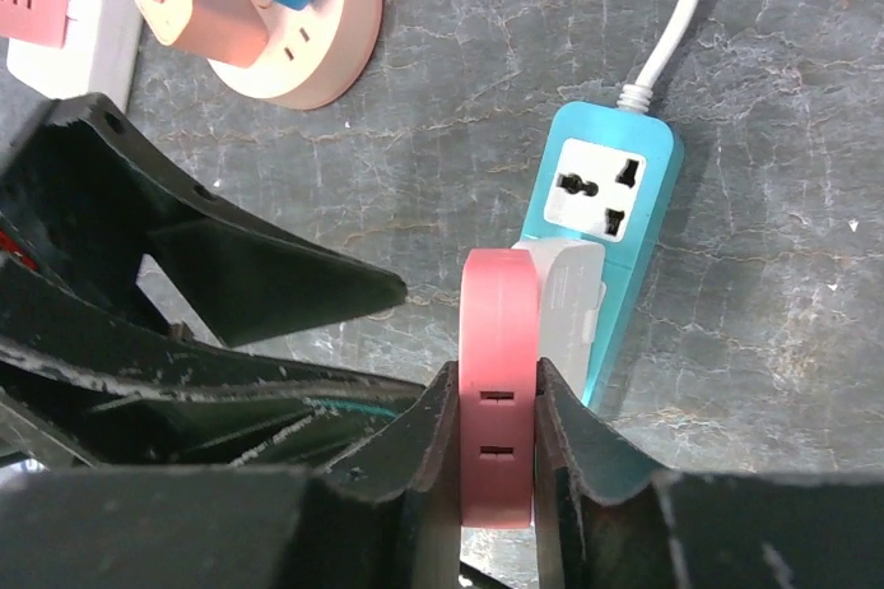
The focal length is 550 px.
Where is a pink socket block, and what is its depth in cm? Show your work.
Position in the image: (501, 283)
Edge pixels: (461, 387), (536, 389)
Apparent size = sqrt((536 - 461)^2 + (389 - 387)^2) = 75 px
True size ≈ 1.6 cm
Distance = focal length * true size / apparent size = 550 * 1.6 / 75 = 11.7 cm
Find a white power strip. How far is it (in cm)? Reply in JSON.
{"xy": [88, 66], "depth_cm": 33.0}
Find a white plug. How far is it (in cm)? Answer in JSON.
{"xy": [568, 260], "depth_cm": 17.6}
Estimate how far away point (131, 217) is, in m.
0.175
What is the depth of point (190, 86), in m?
0.336
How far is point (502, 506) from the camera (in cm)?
12.2
